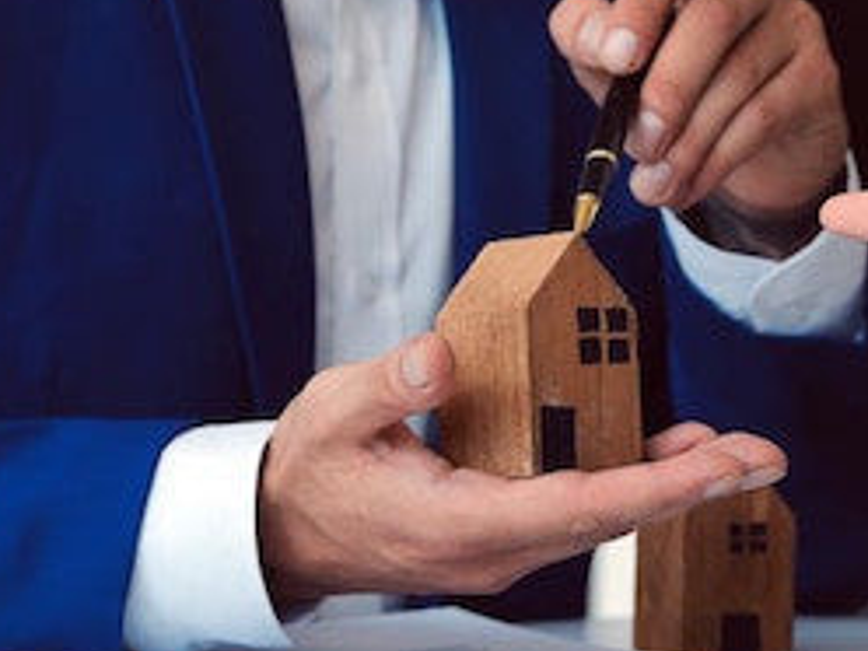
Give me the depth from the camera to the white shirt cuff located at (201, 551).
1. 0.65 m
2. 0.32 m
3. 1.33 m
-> 3
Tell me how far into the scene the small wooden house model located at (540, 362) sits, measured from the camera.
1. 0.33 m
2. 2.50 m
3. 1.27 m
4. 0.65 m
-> 3
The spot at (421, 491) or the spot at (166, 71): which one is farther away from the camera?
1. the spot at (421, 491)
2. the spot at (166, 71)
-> 2
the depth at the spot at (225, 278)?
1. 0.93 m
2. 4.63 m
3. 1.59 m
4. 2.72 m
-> 3
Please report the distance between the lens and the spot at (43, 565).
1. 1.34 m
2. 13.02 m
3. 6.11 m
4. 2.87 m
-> 1
